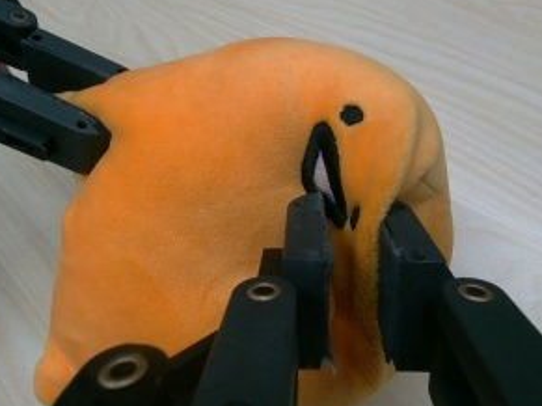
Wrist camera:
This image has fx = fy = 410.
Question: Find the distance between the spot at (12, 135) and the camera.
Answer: 13.0 centimeters

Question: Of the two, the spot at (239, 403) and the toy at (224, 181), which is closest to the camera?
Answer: The spot at (239, 403)

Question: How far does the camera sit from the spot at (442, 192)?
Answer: 10.5 centimeters

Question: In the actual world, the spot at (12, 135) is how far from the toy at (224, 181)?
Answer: 7.5 centimeters

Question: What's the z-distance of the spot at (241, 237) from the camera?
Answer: 10.2 centimeters

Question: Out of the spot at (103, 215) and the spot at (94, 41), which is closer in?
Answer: The spot at (103, 215)

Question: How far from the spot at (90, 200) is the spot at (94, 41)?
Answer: 27.9 centimeters

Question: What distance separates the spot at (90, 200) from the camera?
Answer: 11.2 centimeters

